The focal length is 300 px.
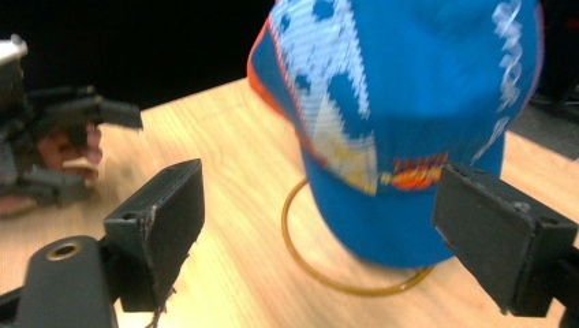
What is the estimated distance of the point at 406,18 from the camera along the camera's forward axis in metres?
0.135

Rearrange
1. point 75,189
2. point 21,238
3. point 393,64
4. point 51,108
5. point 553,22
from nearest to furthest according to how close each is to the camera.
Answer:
point 393,64 → point 75,189 → point 51,108 → point 21,238 → point 553,22

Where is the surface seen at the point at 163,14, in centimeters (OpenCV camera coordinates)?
(-42.2, -50.1, 99.0)

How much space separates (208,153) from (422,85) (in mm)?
312

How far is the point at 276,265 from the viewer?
27.4 centimetres

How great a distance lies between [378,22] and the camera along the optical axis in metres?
0.134

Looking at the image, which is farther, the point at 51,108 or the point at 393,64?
the point at 51,108

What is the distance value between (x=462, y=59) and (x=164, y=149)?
1.222 feet

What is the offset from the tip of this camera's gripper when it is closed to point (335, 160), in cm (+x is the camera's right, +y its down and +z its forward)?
(1.9, -0.8, 7.0)

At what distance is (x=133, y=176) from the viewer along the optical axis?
14.64 inches

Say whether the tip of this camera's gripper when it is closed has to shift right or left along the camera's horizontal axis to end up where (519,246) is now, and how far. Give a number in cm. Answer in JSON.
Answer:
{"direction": "right", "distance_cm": 4.1}

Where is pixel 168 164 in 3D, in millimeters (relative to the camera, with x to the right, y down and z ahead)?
(-157, 1, 387)

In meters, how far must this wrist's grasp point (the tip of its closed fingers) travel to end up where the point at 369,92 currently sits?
0.058

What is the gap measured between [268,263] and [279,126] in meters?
0.221

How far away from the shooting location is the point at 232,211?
324 millimetres

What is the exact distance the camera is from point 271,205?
1.075 feet

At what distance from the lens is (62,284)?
0.051m

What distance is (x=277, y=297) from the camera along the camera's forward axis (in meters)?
0.252

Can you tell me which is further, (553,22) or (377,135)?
(553,22)

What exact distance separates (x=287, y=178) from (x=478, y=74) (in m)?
0.244

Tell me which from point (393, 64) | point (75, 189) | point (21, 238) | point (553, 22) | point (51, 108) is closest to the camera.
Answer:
point (393, 64)

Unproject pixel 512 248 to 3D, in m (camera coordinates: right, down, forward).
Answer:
(0.050, 0.019, 0.066)

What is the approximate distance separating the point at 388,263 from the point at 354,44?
7.10 inches

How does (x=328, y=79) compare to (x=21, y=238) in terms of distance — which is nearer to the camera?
(x=328, y=79)

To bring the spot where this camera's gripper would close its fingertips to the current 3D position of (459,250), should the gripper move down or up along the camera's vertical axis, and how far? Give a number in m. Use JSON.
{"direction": "down", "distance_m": 0.018}

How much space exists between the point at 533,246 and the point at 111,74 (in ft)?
3.989

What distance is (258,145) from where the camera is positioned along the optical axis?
0.409 m
